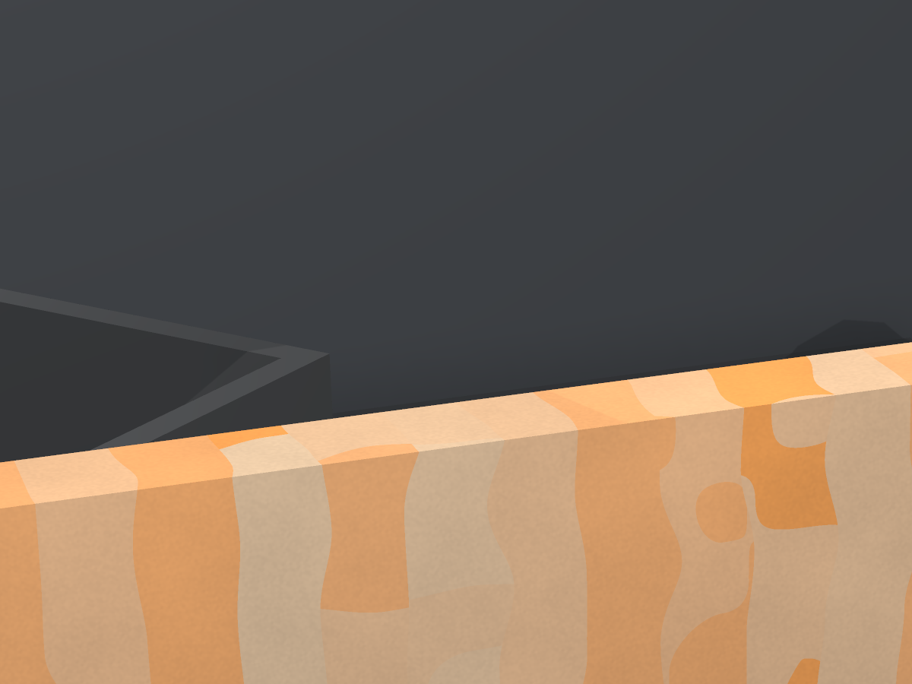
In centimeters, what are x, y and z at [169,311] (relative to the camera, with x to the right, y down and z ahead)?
(-15.1, -1.6, 163.7)

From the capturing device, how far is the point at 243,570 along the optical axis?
0.499 m

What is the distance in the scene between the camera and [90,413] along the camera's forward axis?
116.3cm

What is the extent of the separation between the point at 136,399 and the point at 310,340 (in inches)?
20.43

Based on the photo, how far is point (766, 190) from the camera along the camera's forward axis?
5.618ft

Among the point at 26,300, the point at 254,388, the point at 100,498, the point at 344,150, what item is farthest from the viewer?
the point at 344,150

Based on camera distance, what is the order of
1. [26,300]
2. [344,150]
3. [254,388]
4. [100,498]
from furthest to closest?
[344,150], [26,300], [254,388], [100,498]

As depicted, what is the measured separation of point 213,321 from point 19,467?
1.146 metres

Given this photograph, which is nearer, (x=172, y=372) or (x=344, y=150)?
(x=172, y=372)

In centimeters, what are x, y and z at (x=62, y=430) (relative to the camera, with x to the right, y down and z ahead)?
(-14.8, 3.3, 117.4)

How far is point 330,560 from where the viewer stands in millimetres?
503

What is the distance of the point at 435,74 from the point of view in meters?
1.638

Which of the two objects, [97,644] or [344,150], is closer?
[97,644]

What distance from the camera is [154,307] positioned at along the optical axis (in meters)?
1.634

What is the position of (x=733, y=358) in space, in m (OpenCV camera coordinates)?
(0.155, 0.009, 1.738)

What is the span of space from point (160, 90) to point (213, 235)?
84 millimetres

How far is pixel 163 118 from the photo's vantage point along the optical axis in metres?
1.604

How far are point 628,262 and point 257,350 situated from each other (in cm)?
61.7

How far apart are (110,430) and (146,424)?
12.0 cm

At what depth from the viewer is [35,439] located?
118.4 centimetres

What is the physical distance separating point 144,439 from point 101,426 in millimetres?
137

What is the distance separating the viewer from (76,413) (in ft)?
3.830
